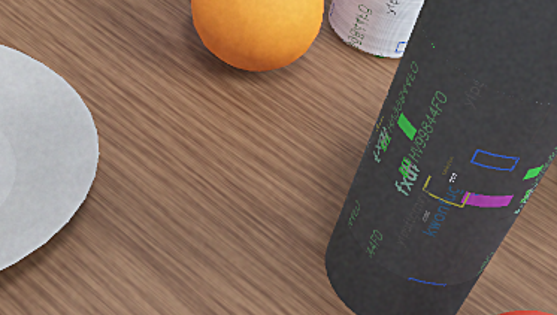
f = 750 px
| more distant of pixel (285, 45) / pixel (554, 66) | pixel (285, 45) |
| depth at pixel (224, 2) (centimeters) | 43.9 |
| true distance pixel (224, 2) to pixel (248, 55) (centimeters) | 3.5 |
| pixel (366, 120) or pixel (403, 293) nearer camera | pixel (403, 293) |
